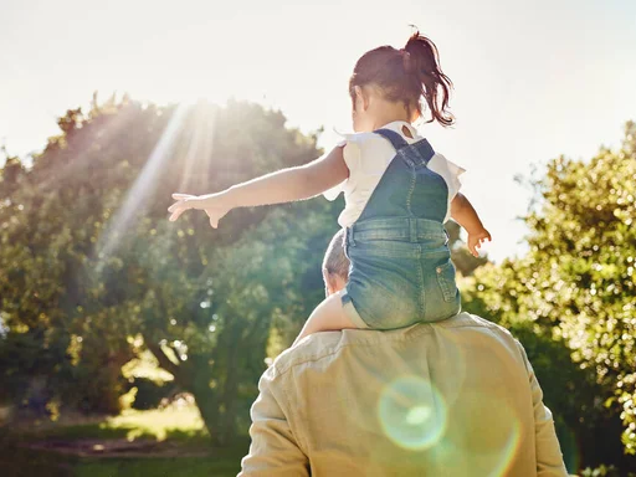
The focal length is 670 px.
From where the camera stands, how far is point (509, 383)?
2057mm

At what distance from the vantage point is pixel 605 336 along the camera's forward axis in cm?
556

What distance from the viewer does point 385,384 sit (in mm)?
1976

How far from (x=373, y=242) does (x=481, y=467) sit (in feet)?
2.60

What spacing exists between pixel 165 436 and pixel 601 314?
1399 centimetres

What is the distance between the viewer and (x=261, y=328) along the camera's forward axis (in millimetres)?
15304

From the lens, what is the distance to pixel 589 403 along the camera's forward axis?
32.3 feet

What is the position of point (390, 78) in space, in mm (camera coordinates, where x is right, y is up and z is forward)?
(288, 632, 2657)

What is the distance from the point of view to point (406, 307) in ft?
7.17

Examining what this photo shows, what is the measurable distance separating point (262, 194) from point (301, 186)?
134mm

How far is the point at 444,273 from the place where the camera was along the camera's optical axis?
90.8 inches

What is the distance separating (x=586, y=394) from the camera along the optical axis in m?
9.86

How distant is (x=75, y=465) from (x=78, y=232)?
15.9ft

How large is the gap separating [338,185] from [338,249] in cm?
28

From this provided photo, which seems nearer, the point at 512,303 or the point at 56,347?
the point at 512,303

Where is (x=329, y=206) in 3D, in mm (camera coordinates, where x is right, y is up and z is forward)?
(275, 738, 15624)

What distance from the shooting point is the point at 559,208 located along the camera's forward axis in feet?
33.9

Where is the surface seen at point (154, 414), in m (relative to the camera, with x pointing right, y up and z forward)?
(-5.40, -5.81, 22.22)

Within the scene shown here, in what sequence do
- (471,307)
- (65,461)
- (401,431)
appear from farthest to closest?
1. (65,461)
2. (471,307)
3. (401,431)

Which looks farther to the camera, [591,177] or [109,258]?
[109,258]

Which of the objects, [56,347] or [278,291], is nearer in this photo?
[278,291]

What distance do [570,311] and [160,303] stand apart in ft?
27.0

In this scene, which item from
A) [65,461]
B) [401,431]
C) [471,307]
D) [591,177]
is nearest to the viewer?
[401,431]
